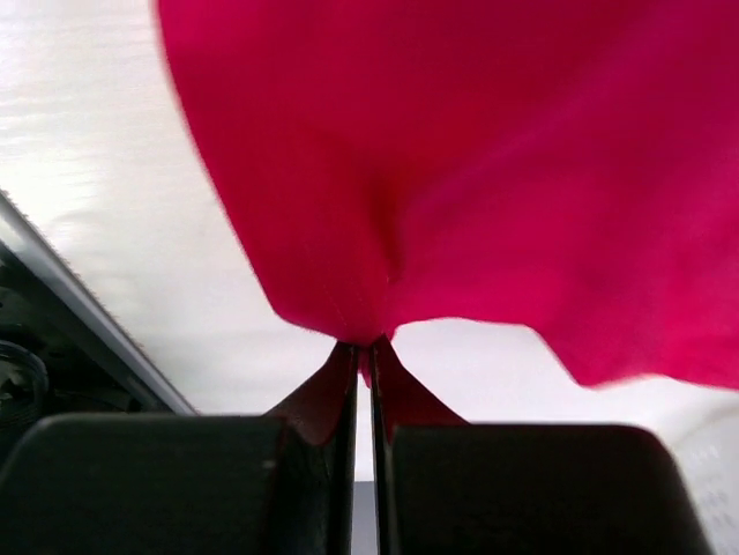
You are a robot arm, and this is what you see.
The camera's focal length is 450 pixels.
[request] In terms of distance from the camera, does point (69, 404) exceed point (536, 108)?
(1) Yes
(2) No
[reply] (1)
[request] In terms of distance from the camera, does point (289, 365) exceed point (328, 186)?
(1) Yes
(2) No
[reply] (1)
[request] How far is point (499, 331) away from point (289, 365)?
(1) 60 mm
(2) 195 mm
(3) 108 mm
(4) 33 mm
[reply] (3)
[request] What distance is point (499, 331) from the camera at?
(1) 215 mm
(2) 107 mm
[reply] (1)
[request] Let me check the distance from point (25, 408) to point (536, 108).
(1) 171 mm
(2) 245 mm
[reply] (2)
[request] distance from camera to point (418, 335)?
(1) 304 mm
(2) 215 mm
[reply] (2)
